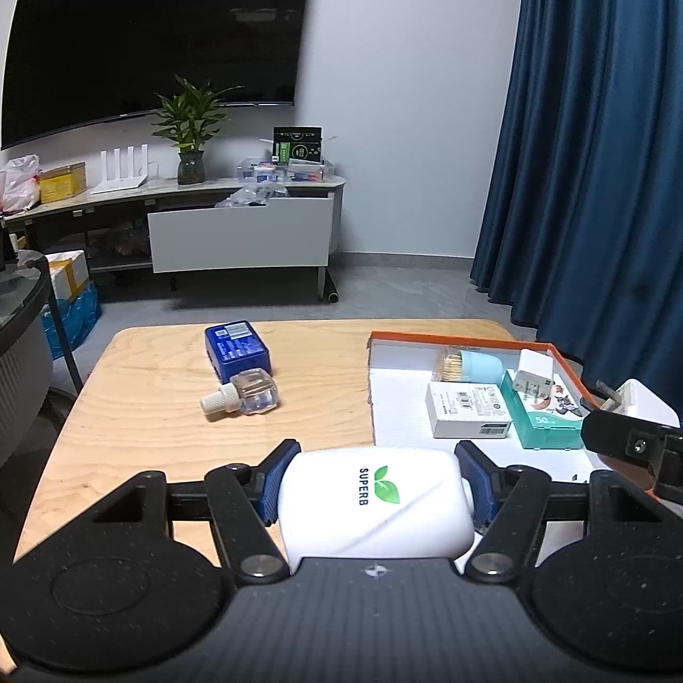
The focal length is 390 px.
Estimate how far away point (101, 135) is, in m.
1.095
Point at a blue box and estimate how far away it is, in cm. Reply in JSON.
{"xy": [236, 349], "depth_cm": 40.1}
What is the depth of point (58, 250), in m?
1.033
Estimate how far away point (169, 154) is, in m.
1.233
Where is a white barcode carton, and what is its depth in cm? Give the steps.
Position in the image: (463, 411)
Edge pixels: (427, 409), (508, 413)
Apparent size = √((508 − 427)² + (413 − 409)²) = 81 px
Real size ≈ 8.0 cm
Depth = focal length × real size / apparent size = 390 × 8.0 / 81 = 38.5 cm
